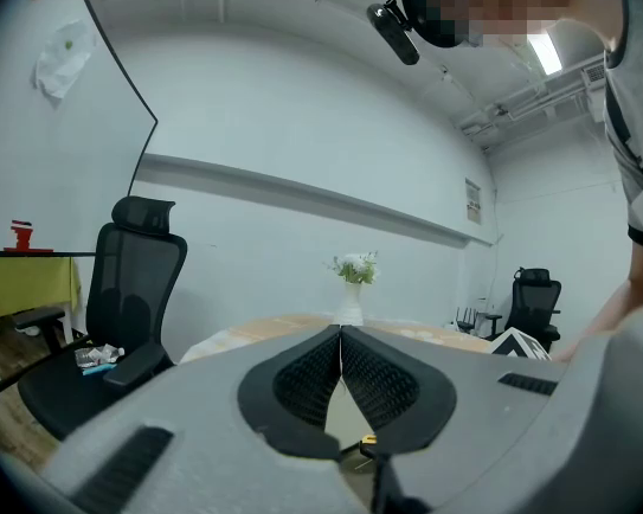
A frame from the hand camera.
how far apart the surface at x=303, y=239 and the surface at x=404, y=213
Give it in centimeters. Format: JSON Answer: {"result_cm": 88.7}
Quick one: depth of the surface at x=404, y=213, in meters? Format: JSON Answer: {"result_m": 1.408}
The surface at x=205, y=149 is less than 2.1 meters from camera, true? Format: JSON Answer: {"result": true}
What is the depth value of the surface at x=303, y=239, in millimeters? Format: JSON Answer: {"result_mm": 1296}
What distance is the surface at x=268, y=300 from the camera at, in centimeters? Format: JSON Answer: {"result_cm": 124.0}
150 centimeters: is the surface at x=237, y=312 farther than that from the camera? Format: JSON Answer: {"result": false}
